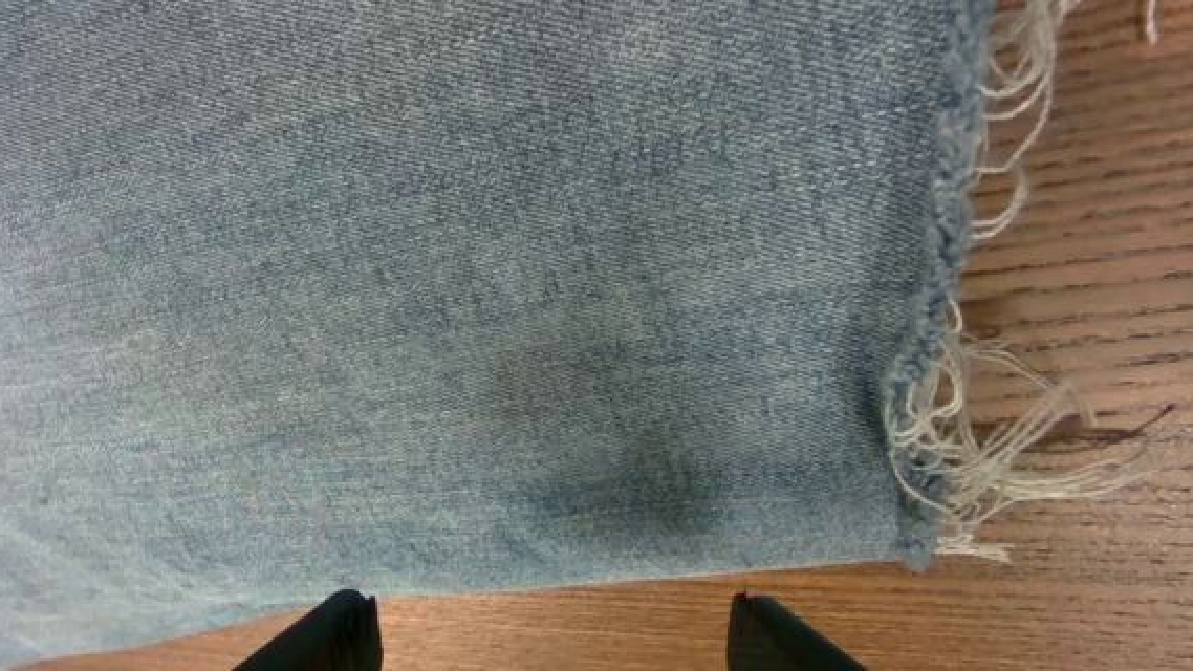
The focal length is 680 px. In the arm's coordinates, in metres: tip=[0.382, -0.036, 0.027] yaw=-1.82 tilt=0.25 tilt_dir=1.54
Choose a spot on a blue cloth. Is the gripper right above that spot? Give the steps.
Blue cloth: at (418, 296)
Where the gripper would land: (593, 502)
Gap right in the picture ≈ -0.028 m
Gap up in the picture ≈ 0.037 m
Picture right, in the arm's axes = (cos(yaw), sin(yaw)) = (cos(-1.82), sin(-1.82)) = (-0.247, -0.969)
Picture up, in the arm's axes = (-sin(yaw), cos(yaw)) = (0.969, -0.247)
Move = gap right * picture right + gap up * picture up = -0.028 * (-0.247, -0.969) + 0.037 * (0.969, -0.247) = (0.043, 0.018) m
New position = tip + move = (0.382, -0.036) + (0.043, 0.018) = (0.425, -0.018) m
Distance to move = sqrt(0.043^2 + 0.018^2) = 0.047 m
Lined up (within 0.02 m)? 0.047 >= 0.02, so no
